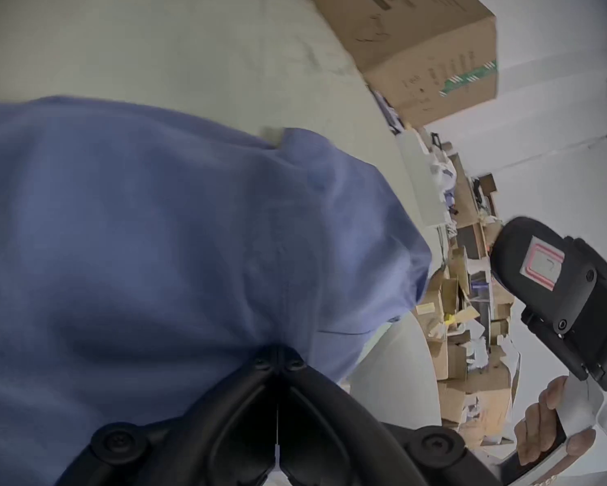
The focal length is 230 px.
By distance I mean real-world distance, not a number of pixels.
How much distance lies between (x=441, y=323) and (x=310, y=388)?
1216mm

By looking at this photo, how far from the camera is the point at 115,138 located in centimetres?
7.6

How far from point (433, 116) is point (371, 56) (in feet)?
1.523

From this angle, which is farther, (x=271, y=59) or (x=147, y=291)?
(x=271, y=59)

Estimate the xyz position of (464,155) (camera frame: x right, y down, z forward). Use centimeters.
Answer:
(184.1, -98.5, 211.2)

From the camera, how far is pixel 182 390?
78mm

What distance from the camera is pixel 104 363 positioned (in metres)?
0.060

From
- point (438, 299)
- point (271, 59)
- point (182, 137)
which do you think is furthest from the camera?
point (438, 299)

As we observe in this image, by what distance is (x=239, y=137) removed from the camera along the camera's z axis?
0.442 feet

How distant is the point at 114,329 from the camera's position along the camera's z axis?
6.6cm

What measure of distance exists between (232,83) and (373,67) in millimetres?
616

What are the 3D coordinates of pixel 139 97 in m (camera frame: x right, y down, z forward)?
(-0.090, -0.084, 0.091)

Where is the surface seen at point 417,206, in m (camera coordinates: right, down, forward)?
(0.307, -0.098, 0.571)

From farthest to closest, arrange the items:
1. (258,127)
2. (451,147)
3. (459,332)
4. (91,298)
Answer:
(451,147) > (459,332) > (258,127) > (91,298)

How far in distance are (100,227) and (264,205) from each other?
0.084 m

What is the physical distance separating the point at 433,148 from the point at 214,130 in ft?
3.708

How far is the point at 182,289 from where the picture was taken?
9.1cm

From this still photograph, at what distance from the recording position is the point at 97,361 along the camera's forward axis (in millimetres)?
58

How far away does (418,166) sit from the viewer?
1.857 ft

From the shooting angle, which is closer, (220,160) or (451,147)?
(220,160)

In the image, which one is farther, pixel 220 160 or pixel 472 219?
pixel 472 219

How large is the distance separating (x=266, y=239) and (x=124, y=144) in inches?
3.46

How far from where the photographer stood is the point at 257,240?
12.0 centimetres
